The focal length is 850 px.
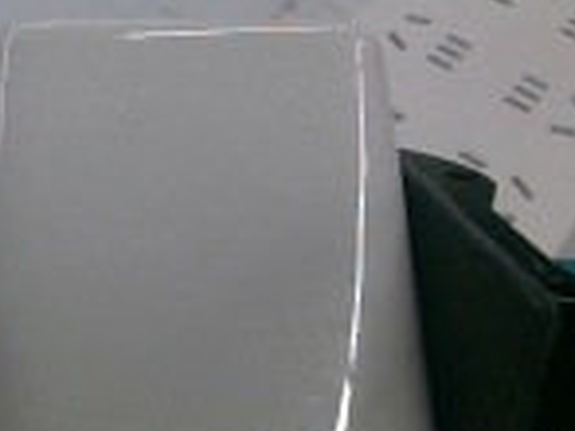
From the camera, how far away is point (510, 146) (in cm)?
25.3

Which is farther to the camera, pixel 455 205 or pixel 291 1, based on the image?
pixel 291 1

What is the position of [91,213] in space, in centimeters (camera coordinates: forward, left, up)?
(9.4, 2.2, 0.0)

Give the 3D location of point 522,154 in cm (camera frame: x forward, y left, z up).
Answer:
(25.1, -6.2, 1.7)

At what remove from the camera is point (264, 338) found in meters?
0.093

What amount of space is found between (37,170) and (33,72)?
0.049 feet

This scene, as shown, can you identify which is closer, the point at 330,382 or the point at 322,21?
the point at 330,382

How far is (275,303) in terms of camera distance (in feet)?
0.311

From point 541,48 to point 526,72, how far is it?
0.56 inches

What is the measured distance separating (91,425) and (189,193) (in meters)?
0.028

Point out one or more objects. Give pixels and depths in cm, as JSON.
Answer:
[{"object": "white plug adapter", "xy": [177, 256], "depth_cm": 9.4}]

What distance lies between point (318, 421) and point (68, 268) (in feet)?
0.102

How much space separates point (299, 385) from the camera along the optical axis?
92 millimetres

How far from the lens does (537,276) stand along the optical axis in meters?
0.084

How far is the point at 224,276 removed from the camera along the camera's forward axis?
0.095m

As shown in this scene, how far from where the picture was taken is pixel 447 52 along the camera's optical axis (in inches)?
10.77

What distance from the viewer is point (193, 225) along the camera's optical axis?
0.096m
